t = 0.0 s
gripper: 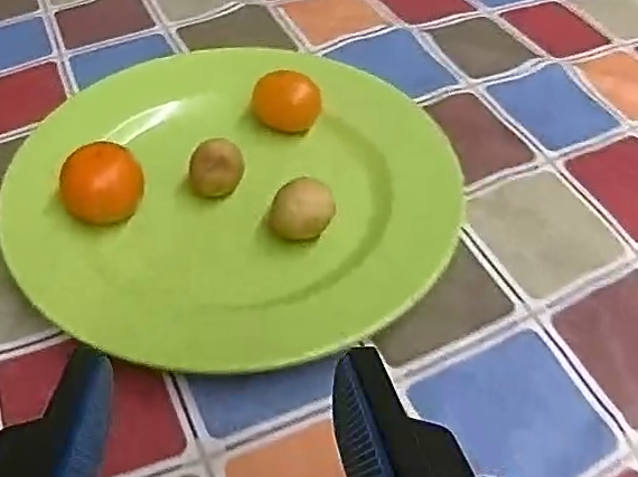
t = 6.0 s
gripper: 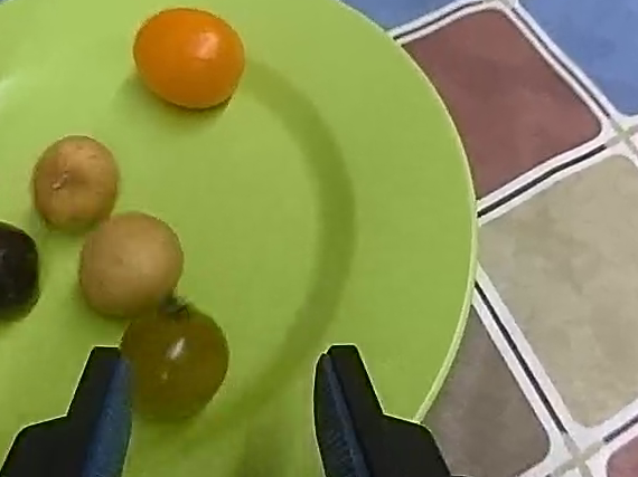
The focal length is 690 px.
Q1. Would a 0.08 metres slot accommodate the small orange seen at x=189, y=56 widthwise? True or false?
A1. True

